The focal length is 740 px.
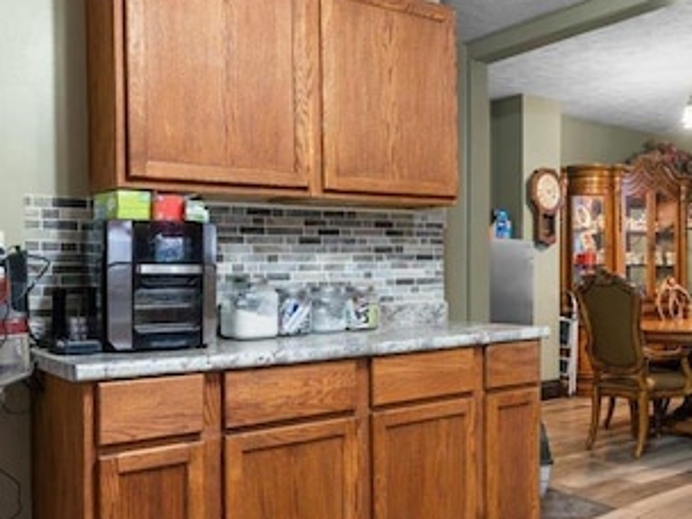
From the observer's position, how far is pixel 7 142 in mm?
2475

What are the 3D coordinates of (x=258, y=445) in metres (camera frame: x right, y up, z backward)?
(-0.23, -0.51, -2.11)

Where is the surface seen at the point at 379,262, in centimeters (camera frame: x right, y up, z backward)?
(15, -1, -312)

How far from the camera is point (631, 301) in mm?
3988

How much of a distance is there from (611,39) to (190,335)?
3510mm

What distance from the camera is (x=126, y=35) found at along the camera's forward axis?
2323mm

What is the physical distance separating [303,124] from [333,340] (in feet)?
2.44

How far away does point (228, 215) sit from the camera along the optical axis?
2816 mm

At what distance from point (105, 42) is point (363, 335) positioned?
1176mm

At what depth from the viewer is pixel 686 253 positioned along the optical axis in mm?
7128

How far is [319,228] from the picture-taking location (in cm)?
298

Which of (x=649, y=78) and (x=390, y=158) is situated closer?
(x=390, y=158)

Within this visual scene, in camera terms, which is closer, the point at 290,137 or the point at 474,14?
the point at 290,137

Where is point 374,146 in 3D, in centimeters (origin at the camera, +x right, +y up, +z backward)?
(12, 41, -274)

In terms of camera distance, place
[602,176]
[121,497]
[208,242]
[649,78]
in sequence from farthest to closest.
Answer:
1. [602,176]
2. [649,78]
3. [208,242]
4. [121,497]

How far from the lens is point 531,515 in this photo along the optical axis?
2627mm

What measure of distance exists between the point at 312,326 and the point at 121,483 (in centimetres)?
96

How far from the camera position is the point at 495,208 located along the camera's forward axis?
254 inches

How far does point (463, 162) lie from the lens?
428 centimetres

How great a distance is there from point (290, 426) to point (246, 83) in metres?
1.10

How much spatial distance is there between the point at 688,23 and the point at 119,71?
3337 millimetres

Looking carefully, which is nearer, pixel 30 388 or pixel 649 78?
pixel 30 388

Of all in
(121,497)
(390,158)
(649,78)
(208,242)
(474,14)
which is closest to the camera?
(121,497)
